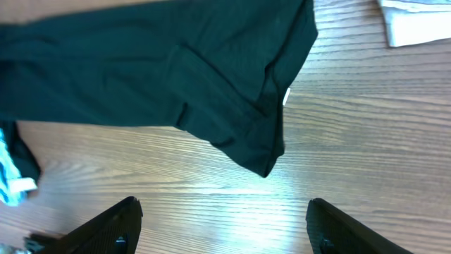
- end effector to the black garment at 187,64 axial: 26.9 cm
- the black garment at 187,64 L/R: left
